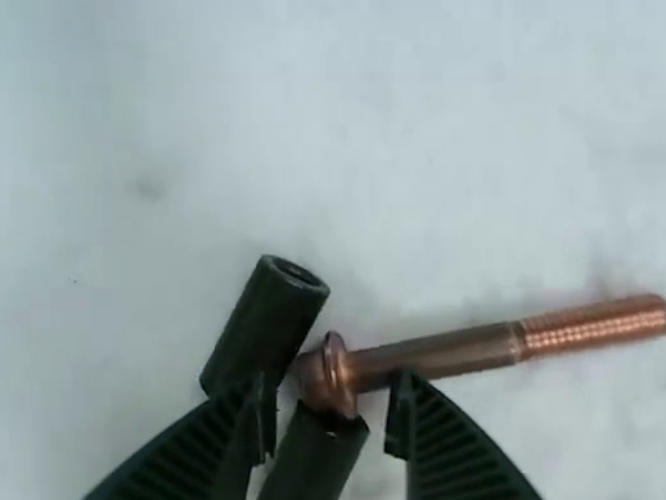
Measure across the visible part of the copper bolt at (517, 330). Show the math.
Actual span ≈ 7.9 cm
Endpoints: (299, 387), (657, 295)
Apparent span = sqrt((657 - 299)^2 + (387 - 295)^2) = 370 px
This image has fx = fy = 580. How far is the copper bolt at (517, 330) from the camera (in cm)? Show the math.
Distance from the camera = focal length * actual span / apparent span = 580 * 7.9 / 370 = 12.4 cm
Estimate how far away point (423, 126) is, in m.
0.130
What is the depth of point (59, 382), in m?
0.174
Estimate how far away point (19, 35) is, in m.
0.162
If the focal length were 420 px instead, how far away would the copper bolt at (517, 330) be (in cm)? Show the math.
Distance from the camera = focal length * actual span / apparent span = 420 * 7.9 / 370 = 9.0 cm
